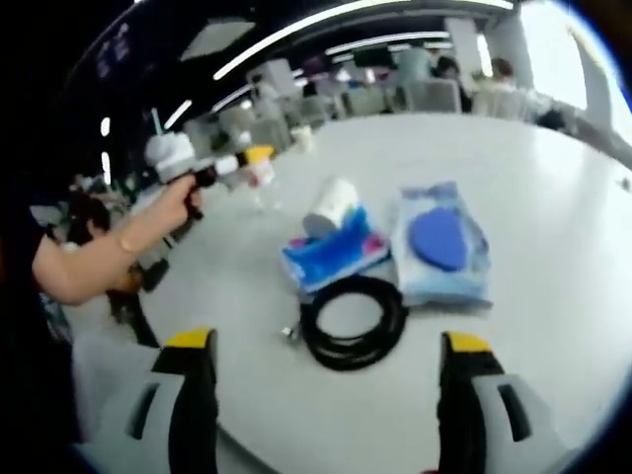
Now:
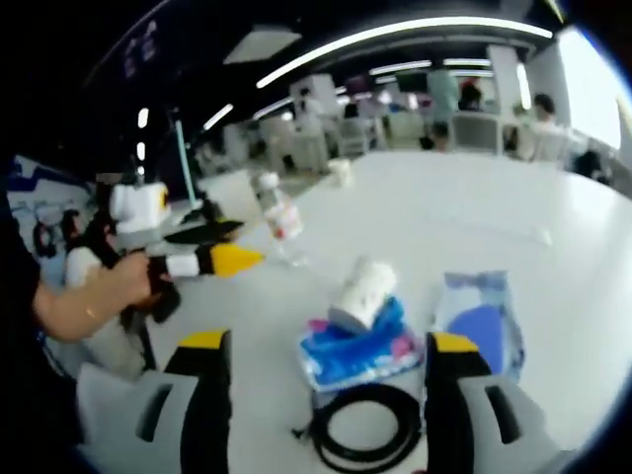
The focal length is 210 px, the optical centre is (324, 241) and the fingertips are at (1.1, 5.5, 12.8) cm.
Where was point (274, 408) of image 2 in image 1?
[263, 320]
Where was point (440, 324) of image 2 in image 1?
[402, 225]
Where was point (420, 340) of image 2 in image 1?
[386, 238]
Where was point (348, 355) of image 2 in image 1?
[325, 256]
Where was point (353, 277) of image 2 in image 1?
[321, 191]
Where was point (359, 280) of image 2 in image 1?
[327, 192]
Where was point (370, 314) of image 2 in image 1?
[339, 216]
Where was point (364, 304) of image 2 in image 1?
[332, 208]
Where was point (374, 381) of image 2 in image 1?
[353, 274]
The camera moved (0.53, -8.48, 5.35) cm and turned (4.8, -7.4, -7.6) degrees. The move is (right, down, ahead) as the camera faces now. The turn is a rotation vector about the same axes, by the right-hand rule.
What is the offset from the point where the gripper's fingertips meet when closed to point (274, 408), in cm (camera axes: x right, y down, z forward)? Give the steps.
Match in image 1: (263, 320)
Lens distortion: too large to triangulate
Depth by eye ~ 18.4 cm
Right of the camera ~ -5.9 cm
Down from the camera ~ 19.7 cm
Offset = (right, down, depth) - fingertips = (-5.9, 19.7, 18.4) - (1.1, 5.5, 12.8) = (-7.0, 14.2, 5.6) cm
Between the fingers? no
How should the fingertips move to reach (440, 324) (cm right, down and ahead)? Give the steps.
Match in image 1: (402, 225)
Lens distortion: too large to triangulate
Depth by eye ~ 20.8 cm
Right of the camera ~ 13.8 cm
Down from the camera ~ 9.9 cm
Offset = (right, down, depth) - fingertips = (13.8, 9.9, 20.8) - (1.1, 5.5, 12.8) = (12.7, 4.4, 8.0) cm
Between the fingers? no
